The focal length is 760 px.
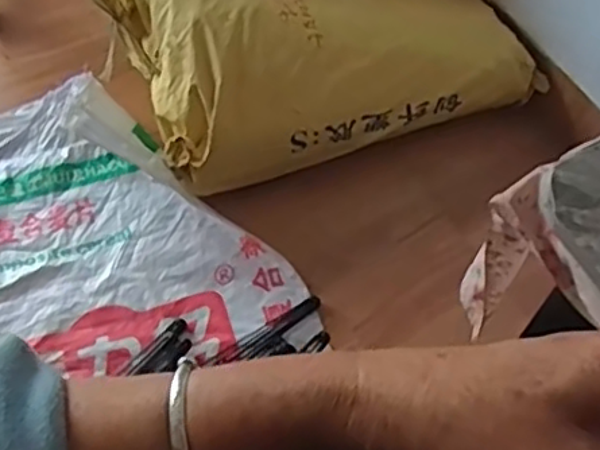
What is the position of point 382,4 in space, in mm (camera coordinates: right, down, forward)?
(142, -380, 1309)

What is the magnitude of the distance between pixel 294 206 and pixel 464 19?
1.501ft

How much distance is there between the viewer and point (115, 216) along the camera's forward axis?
1291 mm

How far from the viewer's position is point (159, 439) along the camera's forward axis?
0.248m

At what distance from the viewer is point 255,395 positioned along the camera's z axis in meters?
0.243

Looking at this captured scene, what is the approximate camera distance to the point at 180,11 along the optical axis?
3.892 ft

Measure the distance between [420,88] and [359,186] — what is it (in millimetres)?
193

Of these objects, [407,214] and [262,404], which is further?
[407,214]

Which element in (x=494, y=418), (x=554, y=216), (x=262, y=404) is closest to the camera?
(x=494, y=418)

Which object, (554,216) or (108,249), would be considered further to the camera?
(108,249)

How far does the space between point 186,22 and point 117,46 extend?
20.6 centimetres

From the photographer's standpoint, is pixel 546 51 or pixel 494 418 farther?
pixel 546 51

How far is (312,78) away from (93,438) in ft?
3.301

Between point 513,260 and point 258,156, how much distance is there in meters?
0.764

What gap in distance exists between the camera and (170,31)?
3.915ft

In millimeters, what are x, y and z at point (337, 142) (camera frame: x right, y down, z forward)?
(62, -136, 1252)

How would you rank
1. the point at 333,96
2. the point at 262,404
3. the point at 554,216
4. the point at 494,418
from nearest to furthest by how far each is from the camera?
the point at 494,418
the point at 262,404
the point at 554,216
the point at 333,96

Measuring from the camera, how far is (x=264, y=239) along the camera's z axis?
4.174 feet

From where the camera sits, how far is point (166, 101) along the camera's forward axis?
3.916 feet

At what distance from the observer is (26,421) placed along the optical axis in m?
0.248

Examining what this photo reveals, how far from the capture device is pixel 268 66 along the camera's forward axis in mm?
1183

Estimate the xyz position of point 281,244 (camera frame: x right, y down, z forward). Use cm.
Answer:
(-3.1, 3.3, 127.5)

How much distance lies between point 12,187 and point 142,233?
0.247 metres
